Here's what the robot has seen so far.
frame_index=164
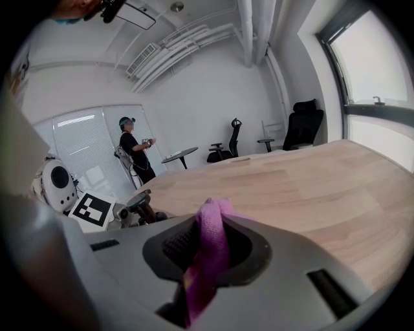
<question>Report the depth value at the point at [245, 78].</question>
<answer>1.4 m</answer>
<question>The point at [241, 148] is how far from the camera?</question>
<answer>2.0 m</answer>
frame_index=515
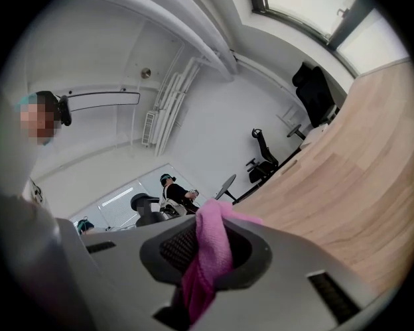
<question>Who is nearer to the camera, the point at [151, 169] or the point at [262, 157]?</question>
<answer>the point at [262, 157]</answer>
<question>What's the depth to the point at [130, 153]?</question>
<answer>2.4 m</answer>
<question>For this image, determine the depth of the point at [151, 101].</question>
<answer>2.1 m</answer>
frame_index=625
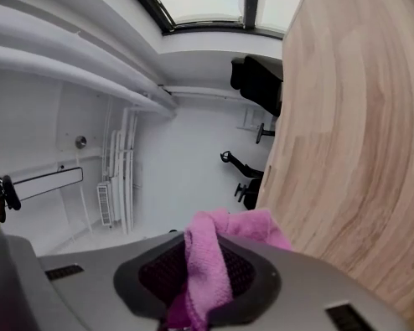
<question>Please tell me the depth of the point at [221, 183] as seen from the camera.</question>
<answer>2.2 m</answer>
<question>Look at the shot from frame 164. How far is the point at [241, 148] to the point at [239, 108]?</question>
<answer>0.8 m</answer>
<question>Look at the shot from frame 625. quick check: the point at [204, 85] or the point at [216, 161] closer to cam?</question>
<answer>the point at [204, 85]</answer>
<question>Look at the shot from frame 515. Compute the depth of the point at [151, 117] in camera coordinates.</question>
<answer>1.9 m</answer>
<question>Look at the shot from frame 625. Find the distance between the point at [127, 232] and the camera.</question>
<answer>2.3 m</answer>
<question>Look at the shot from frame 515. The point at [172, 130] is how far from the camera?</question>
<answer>2.8 m</answer>
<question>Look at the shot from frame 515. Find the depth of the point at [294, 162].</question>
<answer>0.4 m</answer>
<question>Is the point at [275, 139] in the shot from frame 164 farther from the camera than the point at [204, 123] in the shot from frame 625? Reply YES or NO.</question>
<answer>NO</answer>
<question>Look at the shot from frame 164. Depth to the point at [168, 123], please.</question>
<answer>2.3 m</answer>
